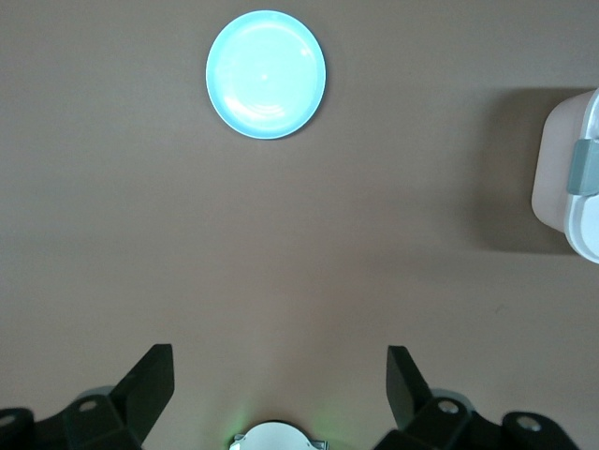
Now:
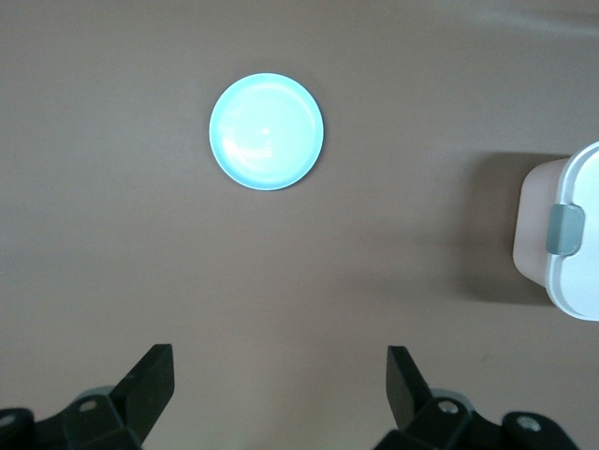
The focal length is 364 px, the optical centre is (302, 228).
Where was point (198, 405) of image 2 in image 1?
[212, 356]
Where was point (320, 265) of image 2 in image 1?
[327, 216]
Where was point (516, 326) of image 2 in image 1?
[533, 276]
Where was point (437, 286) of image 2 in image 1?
[449, 235]
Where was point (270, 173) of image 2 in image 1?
[272, 121]
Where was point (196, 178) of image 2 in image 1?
[196, 129]
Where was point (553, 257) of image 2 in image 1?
[574, 198]
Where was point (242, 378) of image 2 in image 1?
[253, 330]
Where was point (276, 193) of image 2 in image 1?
[279, 142]
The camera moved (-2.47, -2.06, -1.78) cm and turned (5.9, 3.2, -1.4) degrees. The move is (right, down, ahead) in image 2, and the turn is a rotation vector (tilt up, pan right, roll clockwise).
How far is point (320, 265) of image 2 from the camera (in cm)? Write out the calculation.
In image 1: (327, 216)
Lens distortion: small
Without the rotation = (327, 216) rotated by (-5.9, -3.2, 1.4) degrees = (306, 254)
Disparity in x = 306 - 320 = -14 px
Pixels from centre = 306 - 302 = 4 px
Depth = (focal length * move right - pixels from centre * move ahead) / disparity = (364 * (-2.47) - 4 * (-1.78)) / (-14) = (-899.08 - (-7.12)) / (-14) = -891.96 / (-14) = 63.7 cm
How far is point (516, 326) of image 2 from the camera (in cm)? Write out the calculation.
In image 1: (533, 276)
Lens distortion: small
Without the rotation = (533, 276) rotated by (-5.9, -3.2, 1.4) degrees = (508, 318)
Disparity in x = 508 - 516 = -8 px, too small to triangulate
Estimated depth ≈ 63.9 cm
